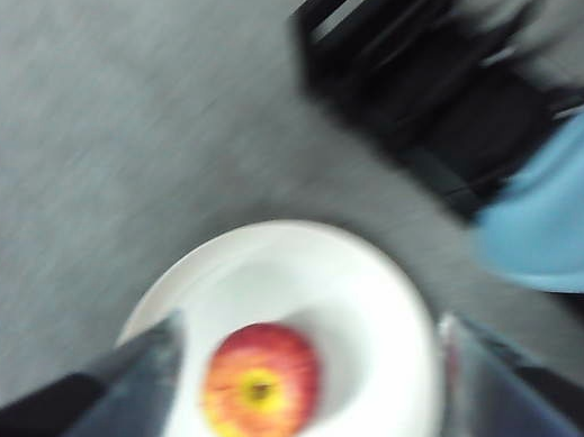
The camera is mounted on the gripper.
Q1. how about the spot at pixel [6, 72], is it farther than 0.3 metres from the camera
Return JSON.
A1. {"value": true}

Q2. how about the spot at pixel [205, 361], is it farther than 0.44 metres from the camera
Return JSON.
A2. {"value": false}

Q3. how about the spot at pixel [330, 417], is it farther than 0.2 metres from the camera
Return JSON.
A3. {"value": true}

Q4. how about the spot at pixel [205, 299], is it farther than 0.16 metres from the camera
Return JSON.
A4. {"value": true}

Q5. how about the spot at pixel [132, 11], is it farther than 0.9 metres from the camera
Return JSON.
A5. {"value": false}

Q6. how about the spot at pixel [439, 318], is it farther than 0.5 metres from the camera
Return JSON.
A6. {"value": false}

